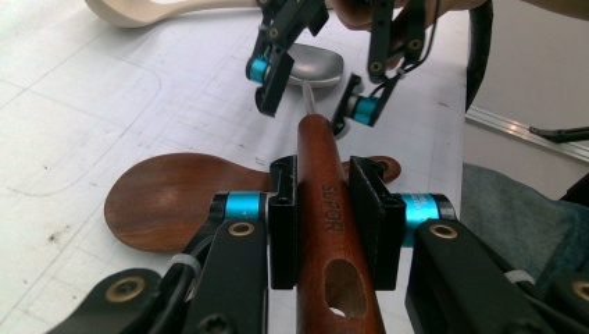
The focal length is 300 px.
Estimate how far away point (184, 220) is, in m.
0.201
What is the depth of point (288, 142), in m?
0.258
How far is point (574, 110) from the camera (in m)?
1.367
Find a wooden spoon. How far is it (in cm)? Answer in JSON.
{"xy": [163, 192], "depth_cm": 21.1}
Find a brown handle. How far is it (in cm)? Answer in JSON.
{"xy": [334, 288], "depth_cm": 7.8}
